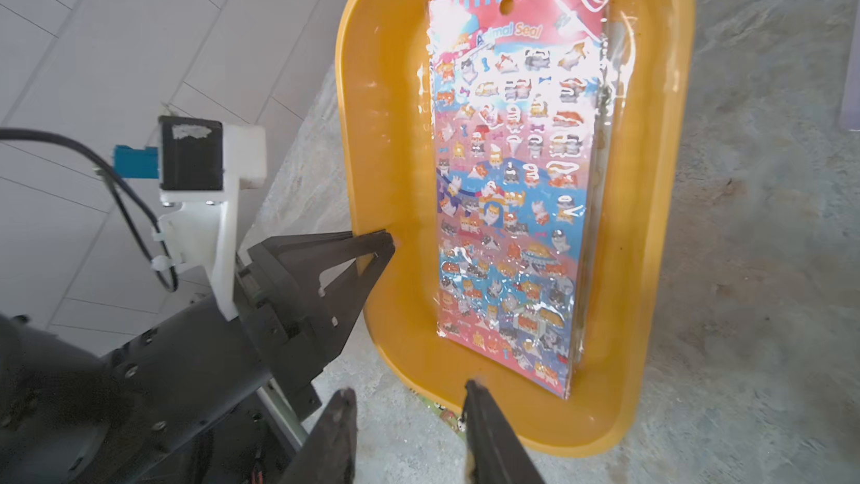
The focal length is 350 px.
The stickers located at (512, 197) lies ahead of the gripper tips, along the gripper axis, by 11.9 cm.
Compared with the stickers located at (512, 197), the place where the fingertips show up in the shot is lower.
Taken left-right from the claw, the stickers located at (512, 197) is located 5.8 cm right.
